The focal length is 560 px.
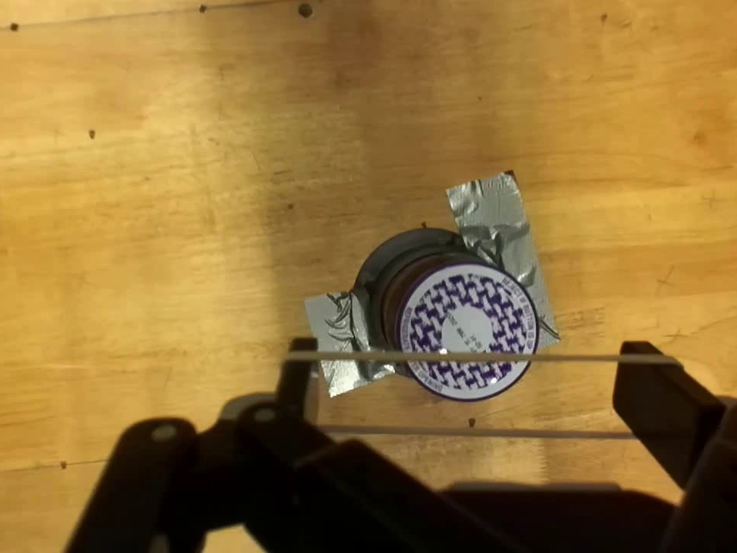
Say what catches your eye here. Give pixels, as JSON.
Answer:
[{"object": "rubber band", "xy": [575, 357]}]

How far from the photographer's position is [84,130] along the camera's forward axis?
378mm

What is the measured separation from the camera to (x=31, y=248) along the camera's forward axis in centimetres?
38.1

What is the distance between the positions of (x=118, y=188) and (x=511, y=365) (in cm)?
28.4

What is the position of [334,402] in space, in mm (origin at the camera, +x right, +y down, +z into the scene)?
(-24, 88, 390)

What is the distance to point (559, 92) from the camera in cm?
38.2

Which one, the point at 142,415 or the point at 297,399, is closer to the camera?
the point at 297,399

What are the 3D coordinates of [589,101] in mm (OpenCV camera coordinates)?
(149, -118, 382)

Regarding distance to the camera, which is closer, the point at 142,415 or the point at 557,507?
the point at 557,507

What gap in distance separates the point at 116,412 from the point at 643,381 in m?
0.352

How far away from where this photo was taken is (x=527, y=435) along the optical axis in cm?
39.3

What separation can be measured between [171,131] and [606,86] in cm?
29.5

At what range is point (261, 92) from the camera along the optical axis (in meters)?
0.378

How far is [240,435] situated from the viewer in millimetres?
110

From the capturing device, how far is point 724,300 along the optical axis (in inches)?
15.41

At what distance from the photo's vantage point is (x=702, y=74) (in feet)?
1.255

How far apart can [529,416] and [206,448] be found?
32.2 centimetres
